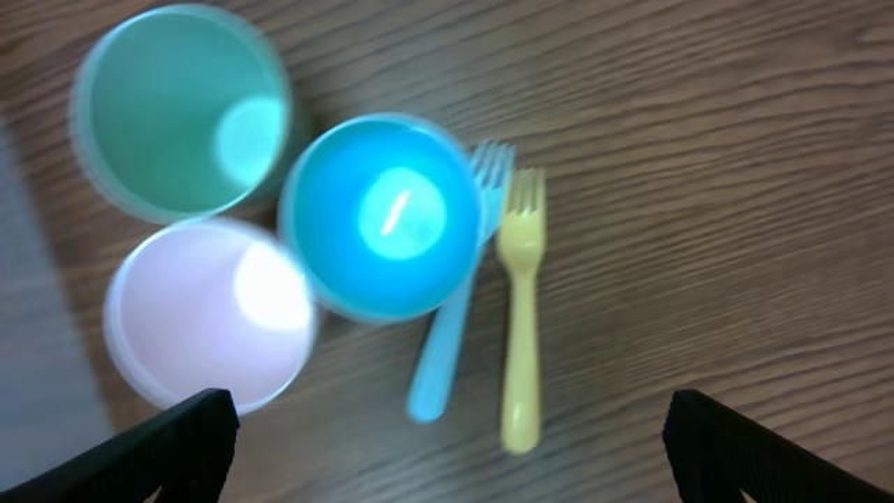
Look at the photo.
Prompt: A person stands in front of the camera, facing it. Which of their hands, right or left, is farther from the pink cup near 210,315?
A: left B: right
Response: A: left

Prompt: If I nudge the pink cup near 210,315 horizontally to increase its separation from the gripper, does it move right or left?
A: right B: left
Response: B: left

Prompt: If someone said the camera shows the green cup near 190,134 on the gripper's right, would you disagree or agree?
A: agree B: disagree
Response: B: disagree

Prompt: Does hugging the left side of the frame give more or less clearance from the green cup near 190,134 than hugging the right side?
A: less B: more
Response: A: less

